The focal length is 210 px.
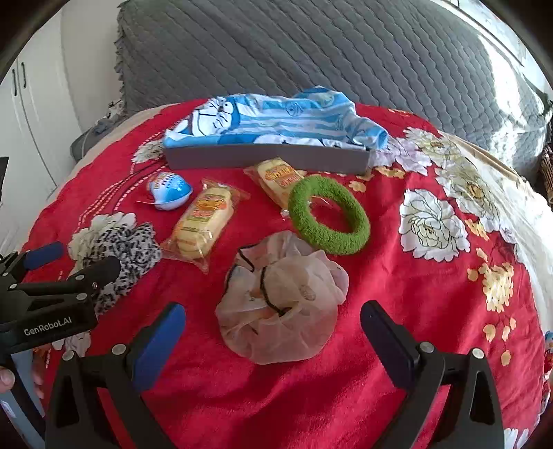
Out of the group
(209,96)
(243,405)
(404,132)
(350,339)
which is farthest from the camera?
(209,96)

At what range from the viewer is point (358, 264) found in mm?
165

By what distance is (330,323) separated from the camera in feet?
0.360

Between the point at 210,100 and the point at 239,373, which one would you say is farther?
the point at 210,100

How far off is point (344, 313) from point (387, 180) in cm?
18.3

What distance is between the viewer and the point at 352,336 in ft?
0.440

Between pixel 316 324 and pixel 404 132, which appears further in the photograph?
pixel 404 132

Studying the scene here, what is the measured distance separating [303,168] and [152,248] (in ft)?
0.684

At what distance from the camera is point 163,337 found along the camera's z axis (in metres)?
0.080

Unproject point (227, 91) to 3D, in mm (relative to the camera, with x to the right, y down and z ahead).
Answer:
(-158, -498, 566)

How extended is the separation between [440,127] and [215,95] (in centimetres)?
80.7

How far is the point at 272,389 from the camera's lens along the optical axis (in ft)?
0.377

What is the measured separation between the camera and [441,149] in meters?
0.304

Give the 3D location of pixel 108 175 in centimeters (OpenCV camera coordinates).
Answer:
(-30.5, -12.0, 28.6)

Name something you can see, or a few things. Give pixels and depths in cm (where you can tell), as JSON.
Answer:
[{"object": "green ring scrunchie", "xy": [328, 213]}, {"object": "beige sheer scrunchie", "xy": [279, 304], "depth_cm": 12.2}, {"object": "grey quilted headboard", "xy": [311, 52]}]

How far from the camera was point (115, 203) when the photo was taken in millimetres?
247

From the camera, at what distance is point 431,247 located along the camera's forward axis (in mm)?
174

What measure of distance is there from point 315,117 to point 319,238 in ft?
1.114
